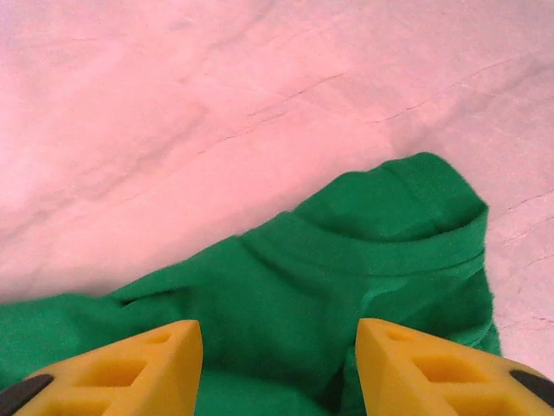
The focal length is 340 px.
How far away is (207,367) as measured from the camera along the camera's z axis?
0.186 m

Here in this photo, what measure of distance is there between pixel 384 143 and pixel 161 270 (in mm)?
142

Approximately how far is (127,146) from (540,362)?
26.4 cm

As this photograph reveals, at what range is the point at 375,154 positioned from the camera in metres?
0.192

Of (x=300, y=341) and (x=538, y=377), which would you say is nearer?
(x=538, y=377)

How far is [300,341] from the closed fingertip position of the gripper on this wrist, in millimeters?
88

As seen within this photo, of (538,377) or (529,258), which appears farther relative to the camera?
(529,258)

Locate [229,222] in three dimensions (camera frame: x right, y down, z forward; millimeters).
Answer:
(-25, 8, 199)

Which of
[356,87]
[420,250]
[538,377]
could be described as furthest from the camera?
[356,87]

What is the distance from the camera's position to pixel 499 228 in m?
0.186

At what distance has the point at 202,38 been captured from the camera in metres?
0.201

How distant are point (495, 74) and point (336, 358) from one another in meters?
0.177

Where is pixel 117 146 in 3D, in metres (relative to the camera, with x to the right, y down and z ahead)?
(-0.094, -0.038, 0.205)

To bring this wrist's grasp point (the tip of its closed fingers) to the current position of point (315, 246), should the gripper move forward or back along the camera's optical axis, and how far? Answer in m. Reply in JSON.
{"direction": "forward", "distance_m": 0.078}

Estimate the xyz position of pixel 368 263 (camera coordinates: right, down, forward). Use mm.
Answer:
(48, 27, 170)

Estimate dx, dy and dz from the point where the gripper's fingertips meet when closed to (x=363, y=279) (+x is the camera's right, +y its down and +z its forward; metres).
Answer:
(0.044, 0.000, 0.077)

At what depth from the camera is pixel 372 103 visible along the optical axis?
0.192 meters

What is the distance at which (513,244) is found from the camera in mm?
185

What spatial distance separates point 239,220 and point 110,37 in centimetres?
13.7

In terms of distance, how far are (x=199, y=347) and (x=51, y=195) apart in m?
0.171

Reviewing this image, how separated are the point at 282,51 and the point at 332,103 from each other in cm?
4.2

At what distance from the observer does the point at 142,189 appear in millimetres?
203

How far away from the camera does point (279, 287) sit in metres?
0.174

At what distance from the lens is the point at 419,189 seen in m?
0.171

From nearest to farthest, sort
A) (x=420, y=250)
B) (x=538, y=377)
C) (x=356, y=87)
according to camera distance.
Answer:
(x=538, y=377)
(x=420, y=250)
(x=356, y=87)

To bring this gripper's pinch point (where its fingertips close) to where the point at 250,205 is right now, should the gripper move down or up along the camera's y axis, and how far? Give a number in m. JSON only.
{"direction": "up", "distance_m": 0.037}

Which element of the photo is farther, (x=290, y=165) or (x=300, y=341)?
(x=290, y=165)
